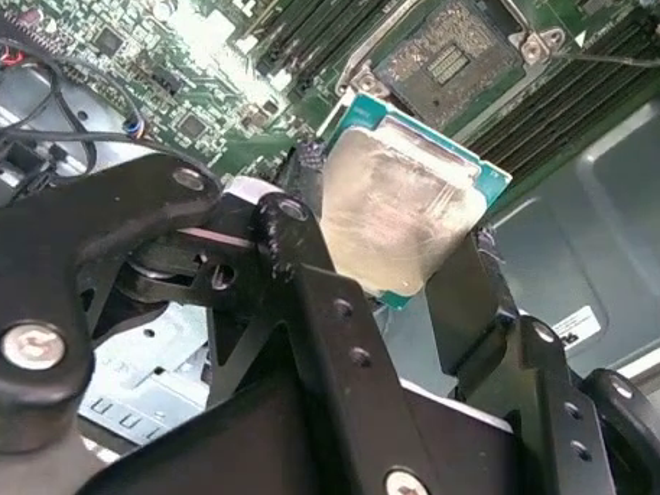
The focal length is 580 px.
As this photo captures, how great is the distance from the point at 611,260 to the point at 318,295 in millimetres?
212

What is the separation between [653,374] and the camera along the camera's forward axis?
20.5 centimetres

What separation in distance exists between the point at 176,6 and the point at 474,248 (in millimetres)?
214

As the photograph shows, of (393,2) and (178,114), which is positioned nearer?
(393,2)

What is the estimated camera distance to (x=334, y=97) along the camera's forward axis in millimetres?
306

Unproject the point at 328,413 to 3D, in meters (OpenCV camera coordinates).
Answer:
(0.000, 0.020, 0.069)

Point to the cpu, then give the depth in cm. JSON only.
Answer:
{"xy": [394, 189], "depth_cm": 14.1}

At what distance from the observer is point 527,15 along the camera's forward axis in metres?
0.276

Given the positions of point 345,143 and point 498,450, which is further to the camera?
point 345,143

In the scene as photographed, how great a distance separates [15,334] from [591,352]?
0.226 m

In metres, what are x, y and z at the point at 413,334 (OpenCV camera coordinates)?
(0.049, 0.051, 0.334)

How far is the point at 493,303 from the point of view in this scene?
5.01 inches

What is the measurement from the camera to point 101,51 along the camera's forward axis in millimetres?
297

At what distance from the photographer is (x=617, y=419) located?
102 mm

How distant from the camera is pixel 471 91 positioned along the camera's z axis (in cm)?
29.7

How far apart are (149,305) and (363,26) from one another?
8.73 inches

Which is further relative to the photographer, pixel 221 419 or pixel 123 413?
pixel 123 413

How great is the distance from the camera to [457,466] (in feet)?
0.257
